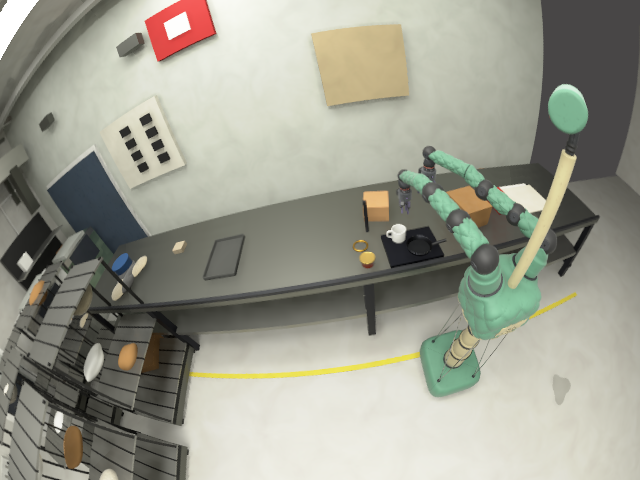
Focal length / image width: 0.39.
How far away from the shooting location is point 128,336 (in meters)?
1.732

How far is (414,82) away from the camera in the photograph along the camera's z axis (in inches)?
85.44

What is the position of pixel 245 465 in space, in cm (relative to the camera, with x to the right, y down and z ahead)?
(-62.7, 189.7, 139.7)

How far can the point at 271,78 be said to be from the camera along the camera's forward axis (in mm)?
2116

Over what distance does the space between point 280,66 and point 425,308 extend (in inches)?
110.62

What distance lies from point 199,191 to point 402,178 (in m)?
2.663

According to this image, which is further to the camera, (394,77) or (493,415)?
(394,77)

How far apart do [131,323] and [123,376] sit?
57.7 cm

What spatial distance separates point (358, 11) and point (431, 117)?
1452 mm

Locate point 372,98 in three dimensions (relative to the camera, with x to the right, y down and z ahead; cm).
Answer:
(54.8, -147.7, 225.2)

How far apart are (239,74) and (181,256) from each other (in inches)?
75.73

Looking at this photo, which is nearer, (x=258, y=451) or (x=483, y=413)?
(x=483, y=413)

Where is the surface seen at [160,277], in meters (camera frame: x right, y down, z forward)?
(-1.492, 0.351, 1.964)

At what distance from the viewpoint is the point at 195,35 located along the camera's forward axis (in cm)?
162.5

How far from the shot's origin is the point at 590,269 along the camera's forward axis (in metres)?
1.788

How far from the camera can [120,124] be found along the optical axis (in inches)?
82.46

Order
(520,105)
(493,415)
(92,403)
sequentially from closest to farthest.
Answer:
(493,415), (92,403), (520,105)

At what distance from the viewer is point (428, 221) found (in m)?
1.796

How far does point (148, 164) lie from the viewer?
2526 mm

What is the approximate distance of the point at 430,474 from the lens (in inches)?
43.95

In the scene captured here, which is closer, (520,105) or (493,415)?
(493,415)

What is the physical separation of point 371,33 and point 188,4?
1.849 meters

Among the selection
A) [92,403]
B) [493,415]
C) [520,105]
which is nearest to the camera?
[493,415]
